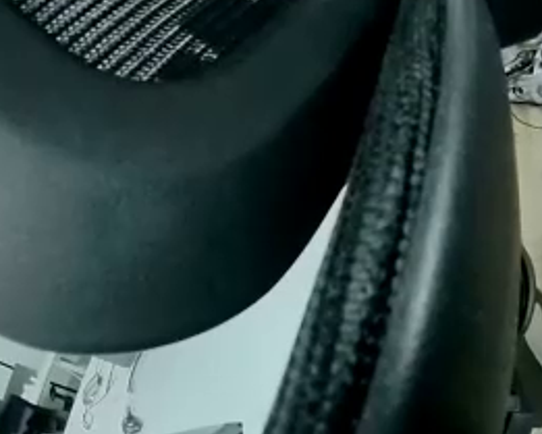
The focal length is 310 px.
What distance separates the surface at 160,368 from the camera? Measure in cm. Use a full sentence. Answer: Along the camera's viewing axis, the surface at 160,368 is 66.8 centimeters out.
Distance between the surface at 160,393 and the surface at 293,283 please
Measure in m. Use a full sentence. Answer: The vector from the surface at 160,393 to the surface at 293,283 has a length of 0.401 meters.
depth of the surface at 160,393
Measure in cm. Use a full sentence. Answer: In this image, the depth of the surface at 160,393 is roughly 60.3 centimeters.
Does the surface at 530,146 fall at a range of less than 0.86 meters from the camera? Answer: No.
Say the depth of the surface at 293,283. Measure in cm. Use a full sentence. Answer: Measured from the camera, the surface at 293,283 is 51.4 centimeters away.
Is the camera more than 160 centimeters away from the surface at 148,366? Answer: No.
